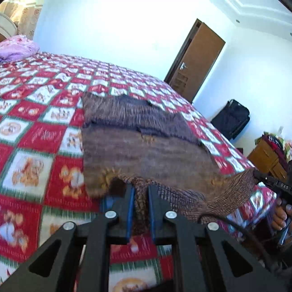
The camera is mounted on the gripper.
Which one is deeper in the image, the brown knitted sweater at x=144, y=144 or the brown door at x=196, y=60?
The farther one is the brown door.

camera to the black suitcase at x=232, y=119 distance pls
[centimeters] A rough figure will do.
190 cm.

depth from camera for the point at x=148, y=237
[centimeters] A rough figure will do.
It's about 17 cm away.

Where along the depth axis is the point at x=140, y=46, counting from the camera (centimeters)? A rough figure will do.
I'd say 194 cm.

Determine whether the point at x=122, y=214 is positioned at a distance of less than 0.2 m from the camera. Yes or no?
Yes

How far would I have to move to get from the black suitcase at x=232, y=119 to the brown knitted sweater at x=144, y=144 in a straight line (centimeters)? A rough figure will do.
Just about 216 cm.

